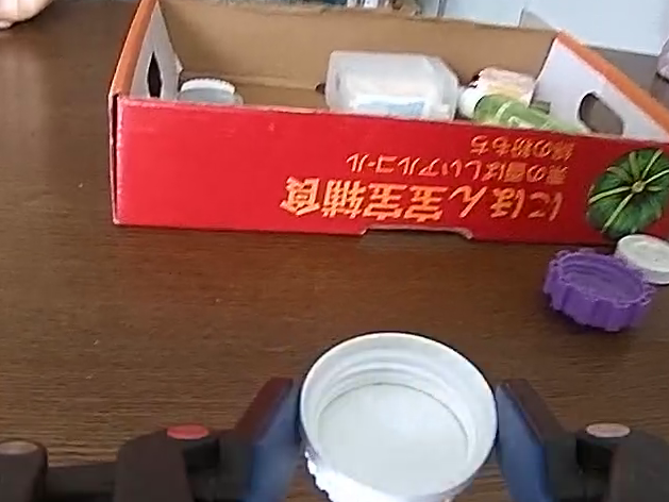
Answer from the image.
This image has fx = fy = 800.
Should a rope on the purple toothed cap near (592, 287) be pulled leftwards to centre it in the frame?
yes
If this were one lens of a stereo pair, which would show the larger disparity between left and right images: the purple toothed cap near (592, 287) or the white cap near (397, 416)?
the white cap
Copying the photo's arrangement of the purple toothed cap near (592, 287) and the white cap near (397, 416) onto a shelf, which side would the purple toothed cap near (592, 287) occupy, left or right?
right
